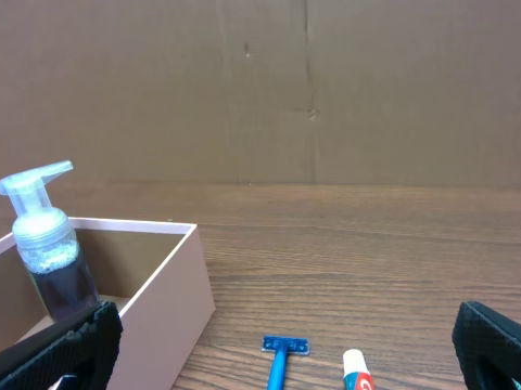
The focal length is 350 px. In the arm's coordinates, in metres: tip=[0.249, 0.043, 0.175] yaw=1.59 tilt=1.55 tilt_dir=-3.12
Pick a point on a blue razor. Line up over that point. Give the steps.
Blue razor: pixel (283, 346)
Where the gripper would land: below the image
Gap right in the image ≈ -0.013 m
Gap up in the image ≈ 0.150 m
Image right, in the arm's axes = (cos(yaw), sin(yaw)) = (cos(1.59), sin(1.59)) = (-0.019, 1.000)
Image up, in the arm's axes = (-sin(yaw), cos(yaw)) = (-1.000, -0.019)
Move = gap right × image right + gap up × image up = -0.013 × (-0.019, 1.000) + 0.150 × (-1.000, -0.019) = (-0.150, -0.016) m
Goal = tip + move = (0.249, 0.043) + (-0.150, -0.016) = (0.099, 0.027) m
Distance to move = √((-0.150)² + (-0.016)²) = 0.151 m
Lined up before the move (within 0.02 m)? 0.151 ≥ 0.02, so no
